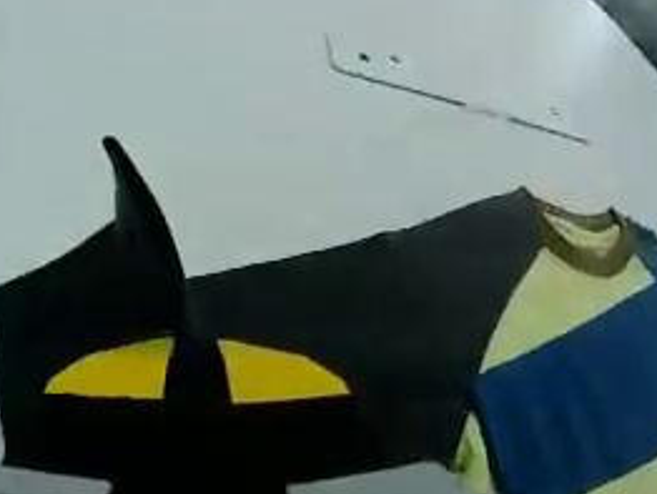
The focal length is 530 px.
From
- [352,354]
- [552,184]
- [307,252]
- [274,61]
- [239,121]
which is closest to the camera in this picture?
[352,354]

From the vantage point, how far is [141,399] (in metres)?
0.091

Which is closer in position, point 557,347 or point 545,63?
point 557,347

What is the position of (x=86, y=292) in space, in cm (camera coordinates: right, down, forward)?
(-10.1, 2.2, 21.0)

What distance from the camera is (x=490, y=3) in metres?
0.677

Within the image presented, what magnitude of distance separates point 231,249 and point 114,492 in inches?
7.88

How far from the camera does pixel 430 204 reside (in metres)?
0.343

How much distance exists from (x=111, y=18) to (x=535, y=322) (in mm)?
361

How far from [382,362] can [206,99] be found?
0.645 feet

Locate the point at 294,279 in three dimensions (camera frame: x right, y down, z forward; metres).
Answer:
(-0.016, 0.016, 0.263)

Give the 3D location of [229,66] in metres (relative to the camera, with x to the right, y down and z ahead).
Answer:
(-0.069, -0.128, 0.356)

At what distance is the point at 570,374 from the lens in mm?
290

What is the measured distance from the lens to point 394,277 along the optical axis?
0.945 feet

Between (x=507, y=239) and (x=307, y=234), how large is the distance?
144mm

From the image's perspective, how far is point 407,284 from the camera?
288 mm

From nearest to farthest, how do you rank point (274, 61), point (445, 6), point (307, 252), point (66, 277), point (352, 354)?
1. point (66, 277)
2. point (352, 354)
3. point (307, 252)
4. point (274, 61)
5. point (445, 6)

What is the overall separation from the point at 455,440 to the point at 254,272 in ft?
0.423

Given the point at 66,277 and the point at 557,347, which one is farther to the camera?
the point at 557,347

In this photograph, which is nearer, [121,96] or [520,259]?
[121,96]

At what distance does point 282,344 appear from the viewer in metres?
0.238

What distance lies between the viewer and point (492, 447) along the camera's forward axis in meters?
0.238

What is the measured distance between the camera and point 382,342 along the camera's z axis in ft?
0.851

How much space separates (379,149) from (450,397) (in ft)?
0.590
